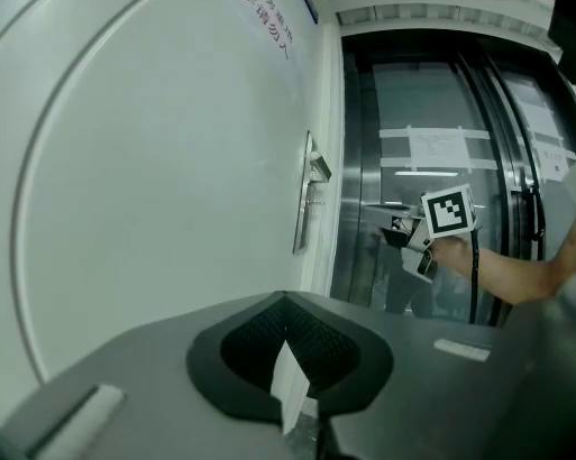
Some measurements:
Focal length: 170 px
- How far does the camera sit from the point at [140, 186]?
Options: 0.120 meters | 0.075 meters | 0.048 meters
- 0.120 meters
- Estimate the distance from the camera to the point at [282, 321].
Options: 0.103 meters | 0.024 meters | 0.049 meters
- 0.103 meters
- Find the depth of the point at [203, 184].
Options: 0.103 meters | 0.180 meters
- 0.180 meters
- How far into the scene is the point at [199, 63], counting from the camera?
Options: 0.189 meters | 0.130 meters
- 0.130 meters
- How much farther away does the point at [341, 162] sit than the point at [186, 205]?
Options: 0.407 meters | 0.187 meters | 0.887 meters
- 0.407 meters
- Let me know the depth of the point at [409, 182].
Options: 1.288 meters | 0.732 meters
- 0.732 meters
